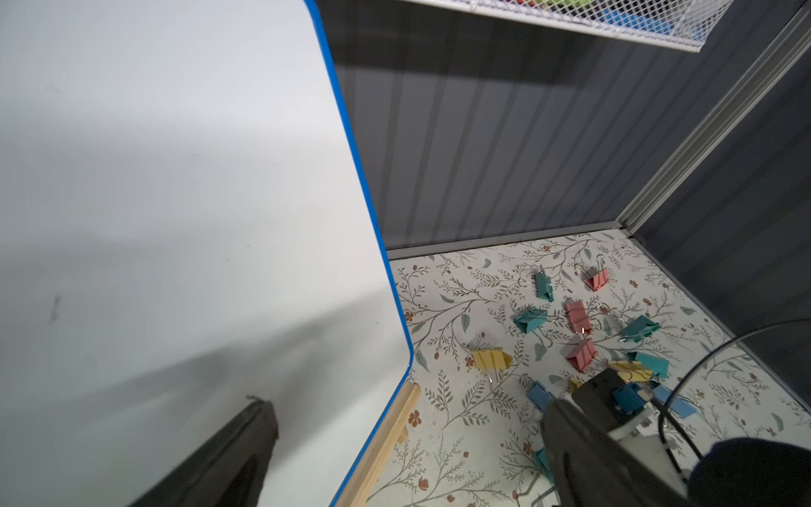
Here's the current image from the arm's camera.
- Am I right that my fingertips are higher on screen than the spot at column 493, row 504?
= yes
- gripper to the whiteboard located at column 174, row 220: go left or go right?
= left
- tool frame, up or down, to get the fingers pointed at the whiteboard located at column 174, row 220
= up
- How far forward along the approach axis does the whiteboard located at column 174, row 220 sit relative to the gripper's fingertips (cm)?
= 4.1
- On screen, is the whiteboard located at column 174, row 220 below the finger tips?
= no
